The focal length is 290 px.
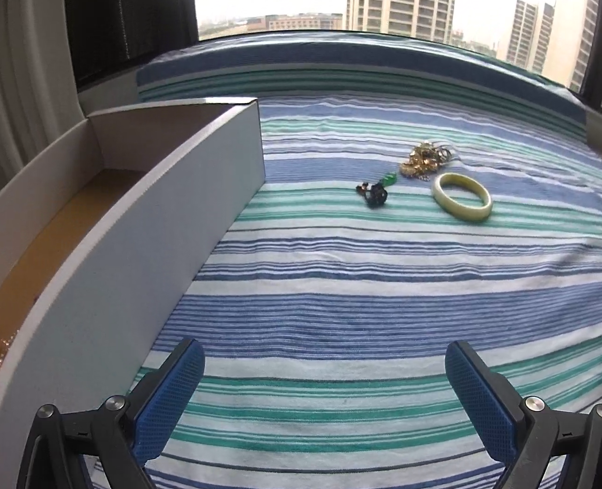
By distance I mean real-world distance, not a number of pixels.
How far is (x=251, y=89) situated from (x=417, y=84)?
356mm

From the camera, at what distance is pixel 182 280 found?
0.214 meters

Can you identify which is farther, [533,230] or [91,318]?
[533,230]

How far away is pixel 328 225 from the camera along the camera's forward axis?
0.267 metres

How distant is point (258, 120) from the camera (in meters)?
0.268

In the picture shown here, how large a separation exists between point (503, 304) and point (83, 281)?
30.2 cm

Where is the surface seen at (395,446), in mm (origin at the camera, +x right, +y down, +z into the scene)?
(55, 122, 136)

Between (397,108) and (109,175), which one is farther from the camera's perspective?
(397,108)

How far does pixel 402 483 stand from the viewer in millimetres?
118

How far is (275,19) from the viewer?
1.846 ft

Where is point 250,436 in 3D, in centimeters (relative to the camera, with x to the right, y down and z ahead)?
(-3.3, 11.6, 14.5)

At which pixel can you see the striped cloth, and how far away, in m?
(373, 286), 0.219 m

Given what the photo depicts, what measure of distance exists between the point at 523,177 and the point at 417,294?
12.51 inches

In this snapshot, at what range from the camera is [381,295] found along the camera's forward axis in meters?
0.213

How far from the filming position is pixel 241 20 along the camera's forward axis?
55.9 cm

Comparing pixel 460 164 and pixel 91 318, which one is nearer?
pixel 91 318

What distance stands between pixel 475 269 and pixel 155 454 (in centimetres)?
26.3

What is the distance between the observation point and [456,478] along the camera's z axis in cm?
11.4
